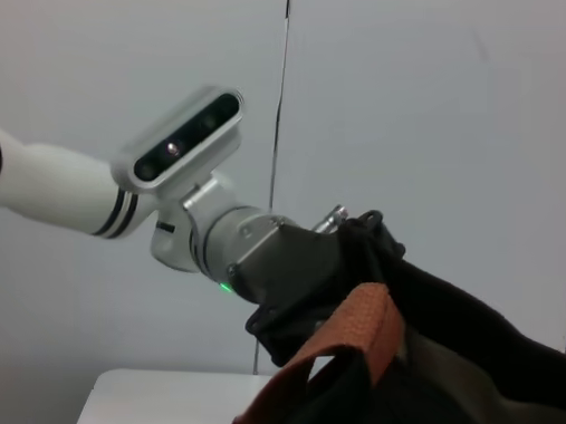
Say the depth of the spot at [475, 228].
87.0 centimeters
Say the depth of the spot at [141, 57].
79.9 centimeters
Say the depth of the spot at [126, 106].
80.9 centimeters
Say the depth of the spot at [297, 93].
82.4 centimeters
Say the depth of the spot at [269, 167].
83.9 centimeters
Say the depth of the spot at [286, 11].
80.3 centimeters
